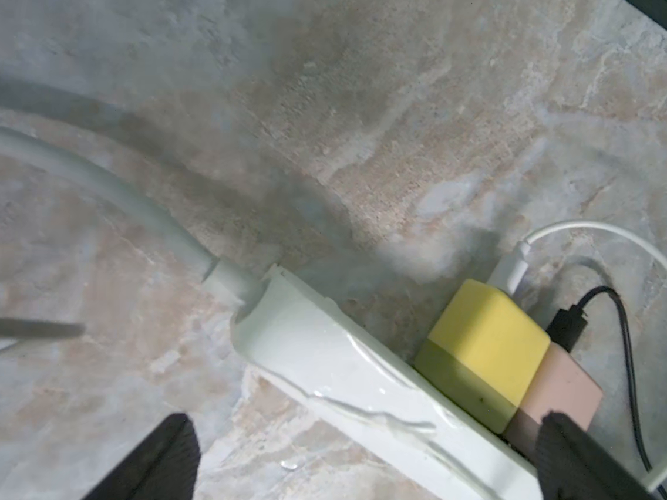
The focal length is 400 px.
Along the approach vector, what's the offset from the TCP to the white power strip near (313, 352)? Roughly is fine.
approx. 3cm
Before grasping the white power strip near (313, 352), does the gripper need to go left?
yes
